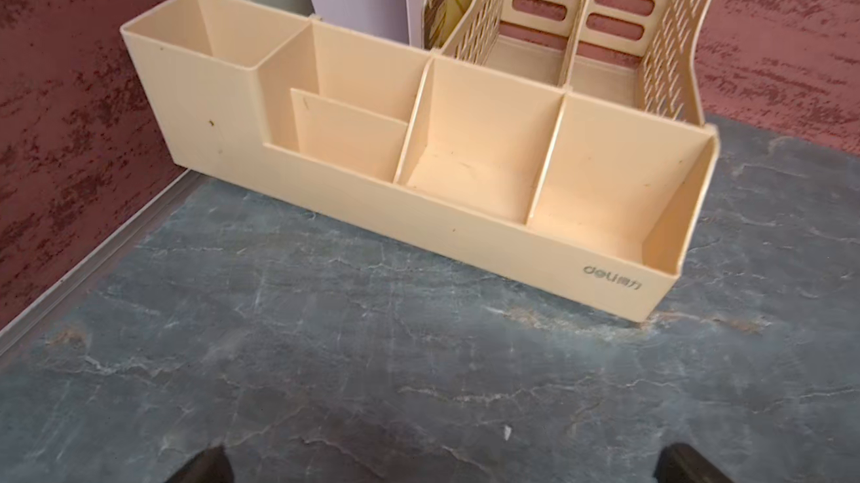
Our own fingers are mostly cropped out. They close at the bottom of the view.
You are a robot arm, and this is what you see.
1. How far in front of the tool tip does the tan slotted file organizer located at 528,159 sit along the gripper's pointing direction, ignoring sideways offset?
0.203 m
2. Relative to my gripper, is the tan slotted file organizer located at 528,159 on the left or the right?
Right
